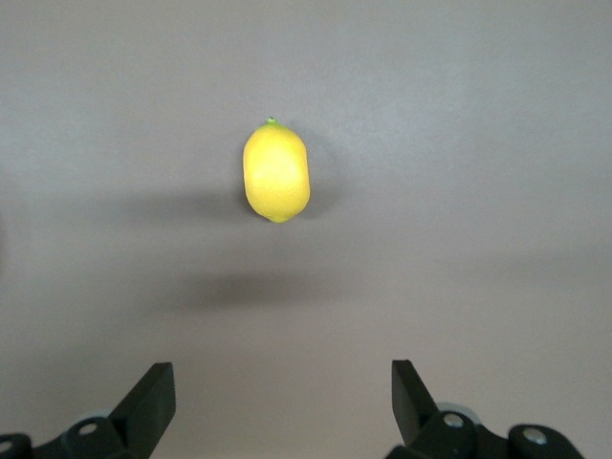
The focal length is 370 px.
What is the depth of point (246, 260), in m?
0.384
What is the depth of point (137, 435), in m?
0.117
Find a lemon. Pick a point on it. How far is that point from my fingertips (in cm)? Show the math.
Where the fingertips would meet: pixel (283, 365), depth ~ 16.4 cm
Lemon: pixel (274, 160), depth ~ 30.9 cm
Forward = object depth - fingertip depth = 30.9 - 16.4 = 14.5 cm
Right of the fingertips ~ -1.7 cm
Down from the fingertips ~ -11.9 cm
Total distance = sqrt(forward**2 + right**2 + down**2) = sqrt(14.5**2 + (-1.7)**2 + (-11.9)**2) = 18.8 cm
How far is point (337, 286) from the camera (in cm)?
39.0
